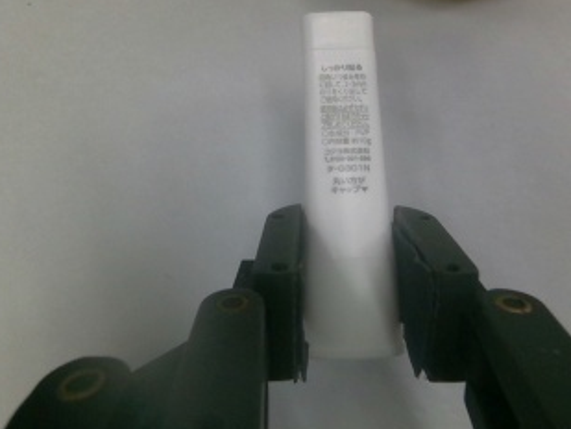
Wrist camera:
From this vantage point, how far off is the white tube at pixel x=346, y=178? No need to be exact. Write numbers in words. -> eighty-one millimetres
How far away from the viewer does the spot at pixel x=350, y=416 sit? No need to be exact. Write numbers in words. -> one hundred fifteen millimetres
Depth to the spot at pixel x=154, y=313, please. No need to be exact. Write numbers in words. -> one hundred twenty-five millimetres
